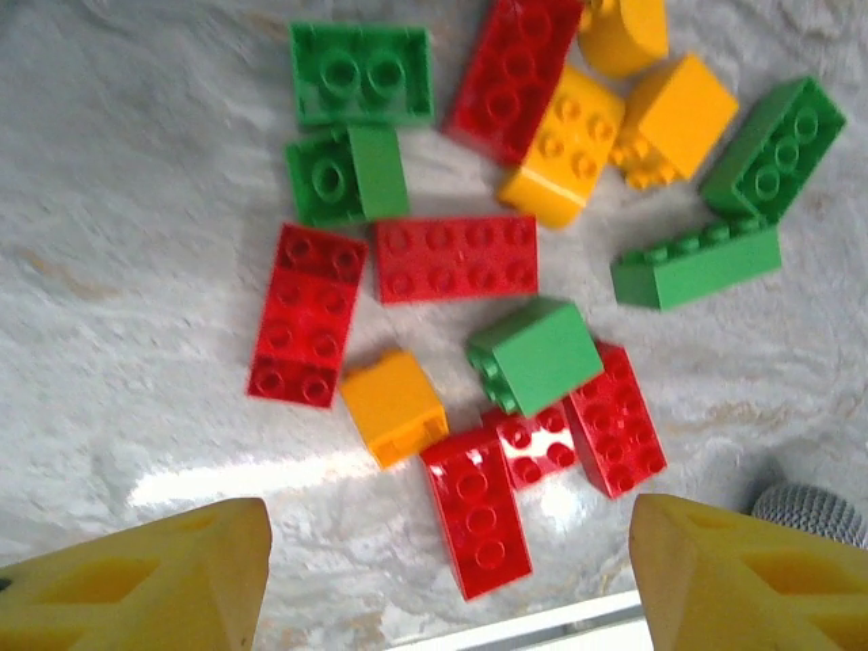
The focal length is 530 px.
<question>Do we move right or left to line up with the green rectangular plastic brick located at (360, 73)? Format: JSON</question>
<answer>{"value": "left"}</answer>
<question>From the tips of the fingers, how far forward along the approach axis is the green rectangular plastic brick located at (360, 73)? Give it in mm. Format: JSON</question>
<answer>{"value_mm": 136}</answer>
